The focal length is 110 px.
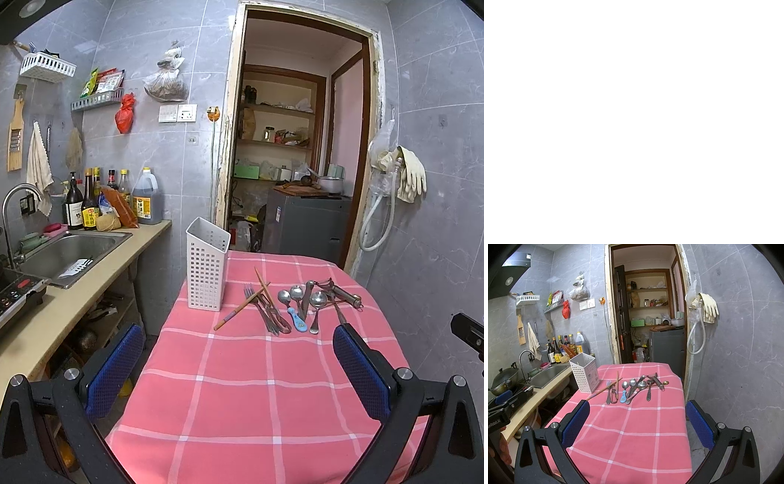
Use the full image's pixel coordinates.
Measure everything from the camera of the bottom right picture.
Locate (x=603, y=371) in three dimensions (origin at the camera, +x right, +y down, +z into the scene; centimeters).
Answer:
(-20.0, 1.7, 67.7)

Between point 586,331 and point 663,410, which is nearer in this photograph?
point 663,410

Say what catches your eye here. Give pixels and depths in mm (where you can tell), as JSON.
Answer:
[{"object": "white perforated utensil holder", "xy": [585, 372], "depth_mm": 443}, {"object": "grey tiled wall", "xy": [737, 354]}, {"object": "peeler", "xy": [657, 380], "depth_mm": 488}, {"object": "pink checked table", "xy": [636, 428], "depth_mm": 296}]

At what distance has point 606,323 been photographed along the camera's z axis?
37.65 inches

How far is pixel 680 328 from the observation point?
1296 millimetres

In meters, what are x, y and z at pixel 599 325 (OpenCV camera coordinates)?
(-0.344, -0.401, 0.968)

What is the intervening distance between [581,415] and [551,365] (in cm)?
117.4

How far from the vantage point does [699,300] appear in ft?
2.127

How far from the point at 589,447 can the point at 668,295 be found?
2383 millimetres

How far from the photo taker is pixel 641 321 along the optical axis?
1989mm

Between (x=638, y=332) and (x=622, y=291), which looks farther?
(x=638, y=332)

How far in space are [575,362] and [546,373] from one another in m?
0.712

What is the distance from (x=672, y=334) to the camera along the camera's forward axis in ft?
4.232

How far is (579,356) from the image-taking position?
50.3 centimetres

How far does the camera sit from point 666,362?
4.720 feet

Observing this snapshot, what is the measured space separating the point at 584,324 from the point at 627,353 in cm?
97.0

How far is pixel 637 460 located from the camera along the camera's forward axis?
0.658 ft

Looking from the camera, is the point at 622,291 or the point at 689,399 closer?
the point at 689,399
